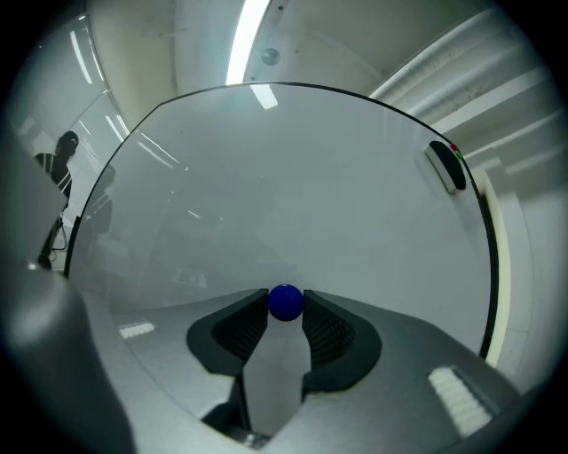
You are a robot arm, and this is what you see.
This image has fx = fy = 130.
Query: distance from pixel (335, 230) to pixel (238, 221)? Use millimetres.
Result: 108 millimetres
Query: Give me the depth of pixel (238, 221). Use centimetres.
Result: 14.7 centimetres
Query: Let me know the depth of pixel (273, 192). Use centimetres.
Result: 15.8 centimetres
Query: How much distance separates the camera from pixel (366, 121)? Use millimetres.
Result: 213 millimetres
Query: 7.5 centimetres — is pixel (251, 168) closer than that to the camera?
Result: no
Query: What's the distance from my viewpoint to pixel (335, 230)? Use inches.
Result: 5.6 inches
